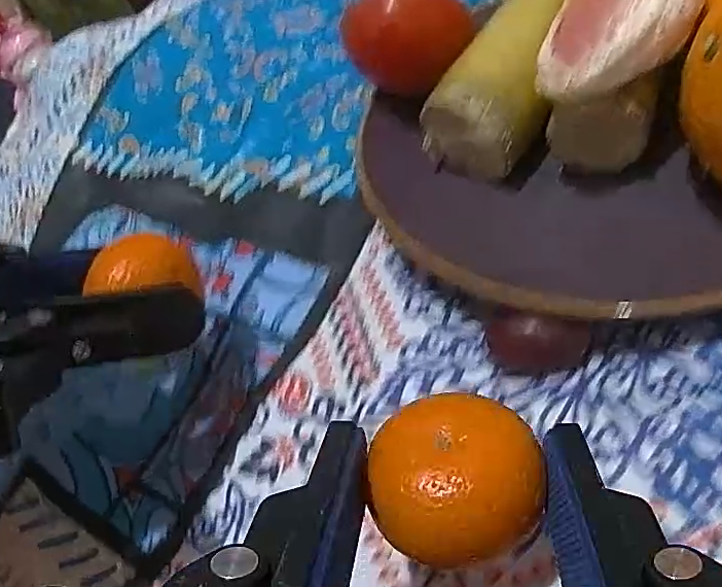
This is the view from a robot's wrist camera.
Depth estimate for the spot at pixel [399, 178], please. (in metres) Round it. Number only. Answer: 0.22
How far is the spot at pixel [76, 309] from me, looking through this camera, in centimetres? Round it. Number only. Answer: 15
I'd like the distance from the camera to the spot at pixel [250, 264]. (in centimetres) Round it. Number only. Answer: 23
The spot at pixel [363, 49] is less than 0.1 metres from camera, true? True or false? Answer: False.
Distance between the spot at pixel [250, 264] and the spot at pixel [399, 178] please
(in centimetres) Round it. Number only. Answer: 6
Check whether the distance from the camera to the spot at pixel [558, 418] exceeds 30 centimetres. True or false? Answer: False.
